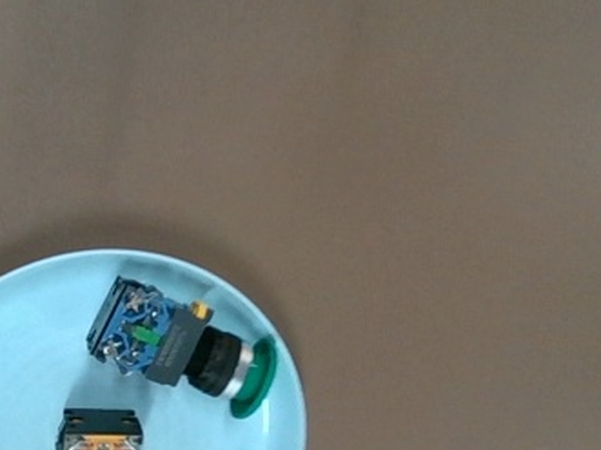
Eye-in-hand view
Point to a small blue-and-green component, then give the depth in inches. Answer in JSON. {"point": [184, 345], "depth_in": 11.4}
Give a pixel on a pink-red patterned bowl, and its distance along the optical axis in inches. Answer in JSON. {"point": null, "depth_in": null}
